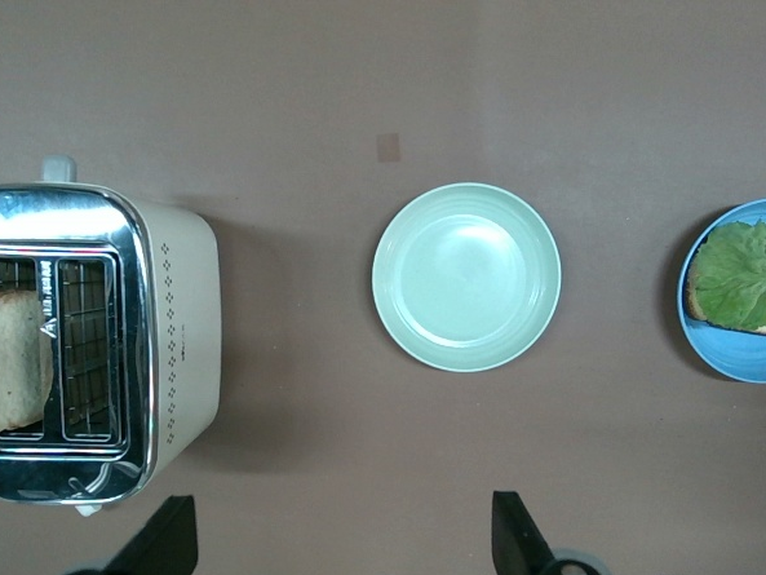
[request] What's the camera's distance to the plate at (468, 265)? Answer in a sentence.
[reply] In this image, the depth of the plate at (468, 265) is roughly 543mm.
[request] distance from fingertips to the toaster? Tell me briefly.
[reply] Distance from the fingertips to the toaster: 290mm.
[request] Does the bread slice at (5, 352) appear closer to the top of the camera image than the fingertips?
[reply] Yes.
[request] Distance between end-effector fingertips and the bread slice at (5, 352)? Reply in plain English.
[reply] Straight-line range from the fingertips to the bread slice at (5, 352): 331mm.
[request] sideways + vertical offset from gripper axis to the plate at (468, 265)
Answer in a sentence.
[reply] The alignment correction needed for the plate at (468, 265) in the end effector's frame is 107mm right and 83mm up.
